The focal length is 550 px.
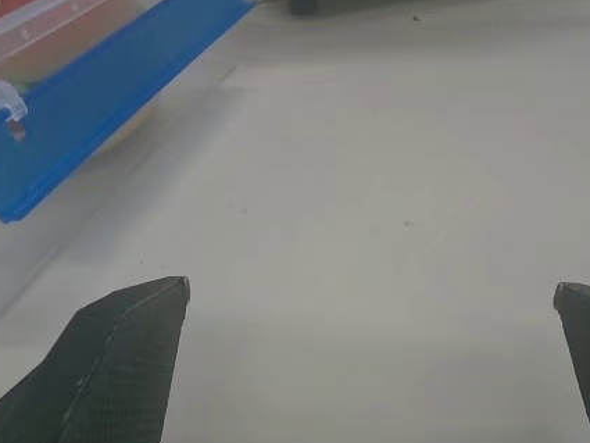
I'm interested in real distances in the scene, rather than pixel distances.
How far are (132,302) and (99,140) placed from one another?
10.6 cm

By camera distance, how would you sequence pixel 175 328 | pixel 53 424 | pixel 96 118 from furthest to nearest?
1. pixel 96 118
2. pixel 175 328
3. pixel 53 424

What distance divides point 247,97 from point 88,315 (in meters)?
0.192

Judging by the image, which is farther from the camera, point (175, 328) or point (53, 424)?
point (175, 328)

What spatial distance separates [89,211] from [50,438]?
0.149 m

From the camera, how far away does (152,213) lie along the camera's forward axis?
191 millimetres

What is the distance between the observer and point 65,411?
0.061m

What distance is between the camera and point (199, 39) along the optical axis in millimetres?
217

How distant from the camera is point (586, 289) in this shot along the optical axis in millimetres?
92

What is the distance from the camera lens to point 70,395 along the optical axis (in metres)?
0.063

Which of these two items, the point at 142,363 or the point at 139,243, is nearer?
the point at 142,363

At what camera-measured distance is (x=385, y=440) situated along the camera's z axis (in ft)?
0.359

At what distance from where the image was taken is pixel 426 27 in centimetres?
29.7

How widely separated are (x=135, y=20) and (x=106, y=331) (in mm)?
144

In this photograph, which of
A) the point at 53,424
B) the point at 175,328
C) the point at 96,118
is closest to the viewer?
the point at 53,424

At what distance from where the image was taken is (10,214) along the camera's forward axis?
0.149 metres

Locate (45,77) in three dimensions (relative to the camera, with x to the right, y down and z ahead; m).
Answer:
(-0.073, -0.042, 0.168)

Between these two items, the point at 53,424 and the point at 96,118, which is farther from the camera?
the point at 96,118

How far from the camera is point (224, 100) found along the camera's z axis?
0.838ft

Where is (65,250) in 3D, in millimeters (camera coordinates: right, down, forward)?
(-73, 10, 181)

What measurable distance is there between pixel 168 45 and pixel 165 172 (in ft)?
0.149

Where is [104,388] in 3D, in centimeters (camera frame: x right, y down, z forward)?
(-2.3, 2.0, 6.7)
